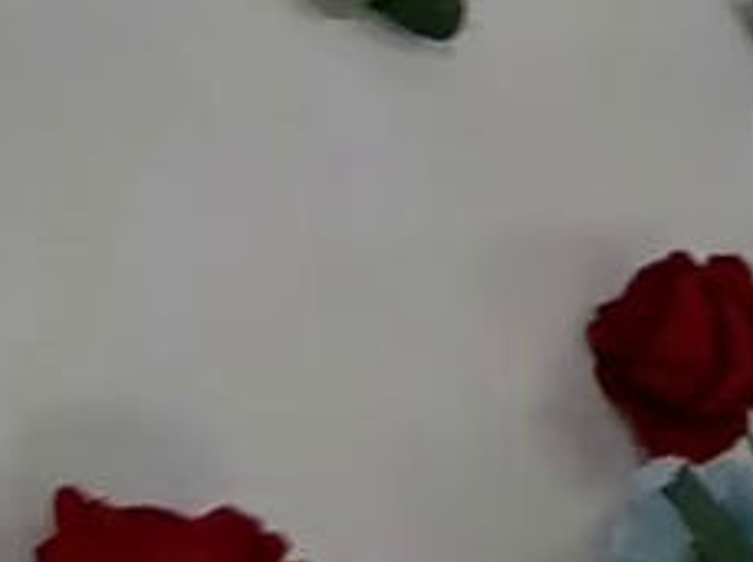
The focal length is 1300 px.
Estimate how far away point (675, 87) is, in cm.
69.9
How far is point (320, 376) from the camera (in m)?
0.476
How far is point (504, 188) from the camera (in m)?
0.577
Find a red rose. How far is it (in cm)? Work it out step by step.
Position in the image: (685, 359)
Endpoints: (633, 280), (747, 420)
Apparent span = √((747 - 633)² + (420 - 280)²) = 181 px
Physical span ≈ 8.0 cm
Distance = focal length · physical span / apparent span = 1300 · 8.0 / 181 = 57.5 cm
